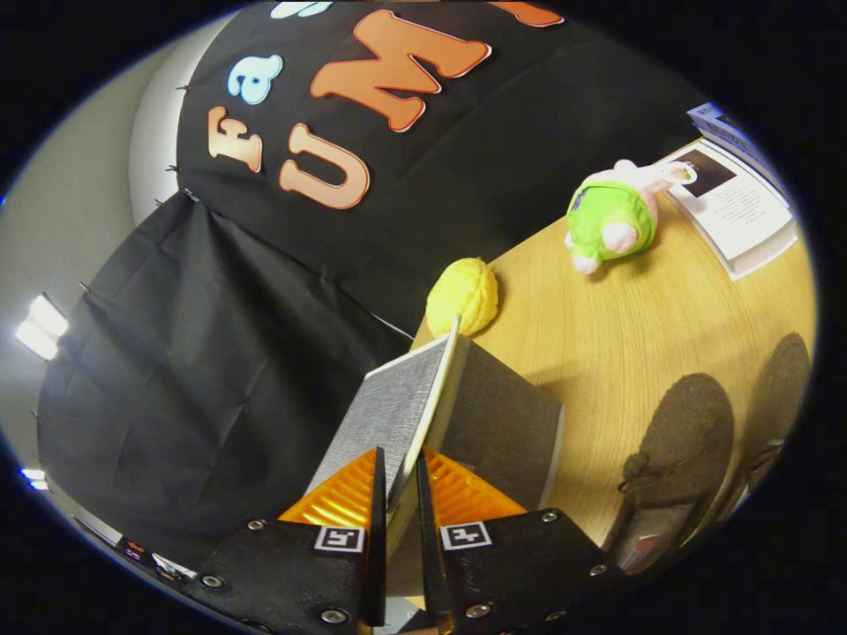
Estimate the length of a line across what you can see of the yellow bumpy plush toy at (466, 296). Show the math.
Physical span ≈ 12.7 cm
Edges: (428, 298), (498, 296)
Span in pixels = √((498 − 428)² + (298 − 296)²) = 70 px
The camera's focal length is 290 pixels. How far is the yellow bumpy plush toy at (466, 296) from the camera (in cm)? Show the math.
Distance from the camera = focal length × physical span / span in pixels = 290 × 12.7 / 70 = 52.6 cm
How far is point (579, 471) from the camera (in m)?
0.212
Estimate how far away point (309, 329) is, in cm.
101.0
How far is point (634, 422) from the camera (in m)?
0.190
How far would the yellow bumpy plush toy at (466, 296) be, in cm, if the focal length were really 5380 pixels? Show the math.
Distance from the camera = focal length × physical span / span in pixels = 5380 × 12.7 / 70 = 976.1 cm
